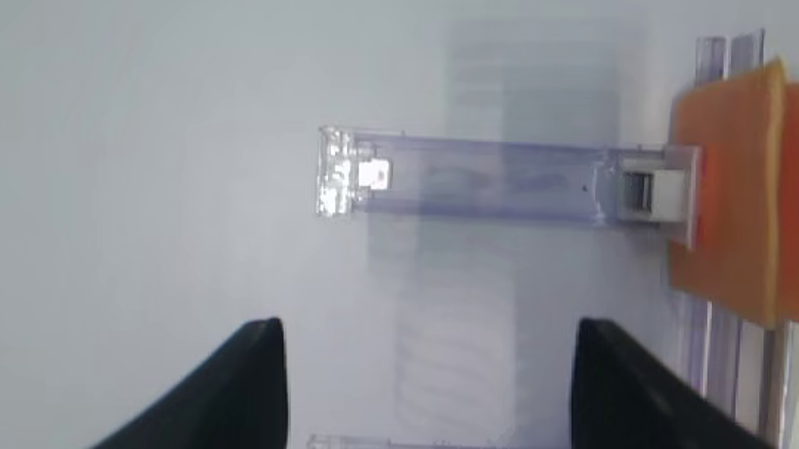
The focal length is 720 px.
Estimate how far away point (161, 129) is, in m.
0.319
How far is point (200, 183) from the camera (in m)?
0.320
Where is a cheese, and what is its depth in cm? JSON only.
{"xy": [758, 197], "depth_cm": 23.2}
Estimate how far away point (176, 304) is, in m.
0.322
